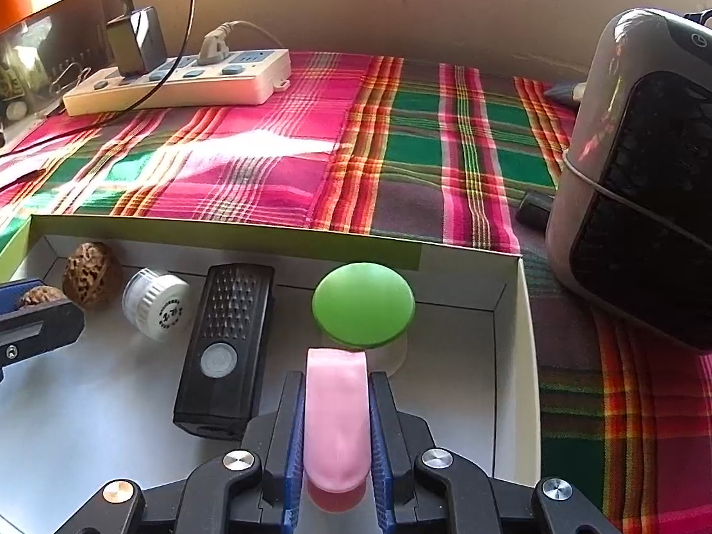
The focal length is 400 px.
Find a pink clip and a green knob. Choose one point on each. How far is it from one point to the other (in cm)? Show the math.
Pink clip: at (336, 434), depth ≈ 9.9 cm
Green knob: at (364, 304), depth ≈ 12.5 cm
Gap across the image ≈ 3.5 cm
Depth gap = 12.5 − 9.9 = 2.6 cm
Straight-line distance = √(gap across the image² + depth gap²) = √(3.5² + 2.6²) = 4.4 cm
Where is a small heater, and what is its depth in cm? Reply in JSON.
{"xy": [653, 171], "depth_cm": 9.6}
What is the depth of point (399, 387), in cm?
13.9
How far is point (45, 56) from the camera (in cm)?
35.7
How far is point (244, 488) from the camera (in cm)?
7.0
